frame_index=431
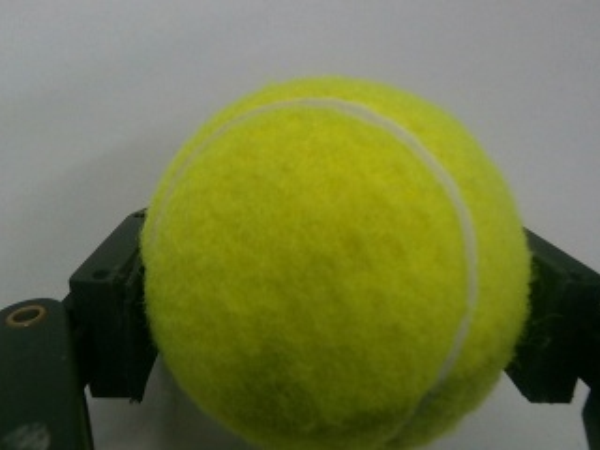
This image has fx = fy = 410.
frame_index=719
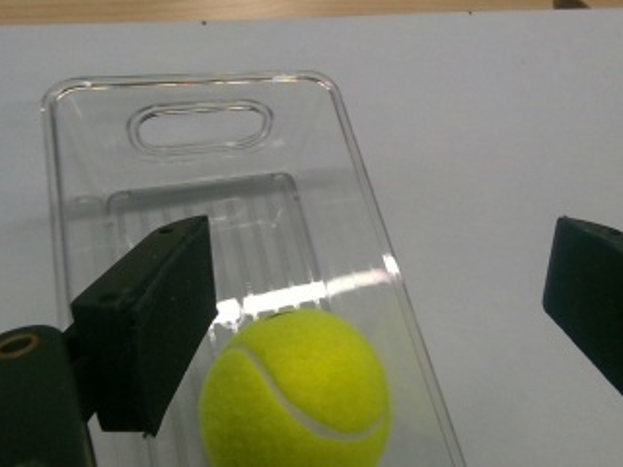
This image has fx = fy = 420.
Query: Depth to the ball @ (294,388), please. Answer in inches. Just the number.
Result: 5.3
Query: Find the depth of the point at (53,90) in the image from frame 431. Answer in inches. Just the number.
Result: 4.7
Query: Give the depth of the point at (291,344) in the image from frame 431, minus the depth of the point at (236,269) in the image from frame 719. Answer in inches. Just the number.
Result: -5.8
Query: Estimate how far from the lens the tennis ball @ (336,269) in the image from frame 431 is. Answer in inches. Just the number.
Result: 2.3
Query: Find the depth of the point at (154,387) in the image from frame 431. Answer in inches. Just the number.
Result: 3.8
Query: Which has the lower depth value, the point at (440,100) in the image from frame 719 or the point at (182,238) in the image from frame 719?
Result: point at (182,238) in the image from frame 719
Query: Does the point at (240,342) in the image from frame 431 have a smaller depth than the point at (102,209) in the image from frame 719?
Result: yes
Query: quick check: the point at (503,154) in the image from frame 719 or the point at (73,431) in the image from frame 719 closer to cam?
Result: point at (73,431) in the image from frame 719
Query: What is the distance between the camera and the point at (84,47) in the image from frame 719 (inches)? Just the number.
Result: 9.5
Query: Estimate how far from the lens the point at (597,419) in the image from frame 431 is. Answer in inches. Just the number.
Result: 2.9
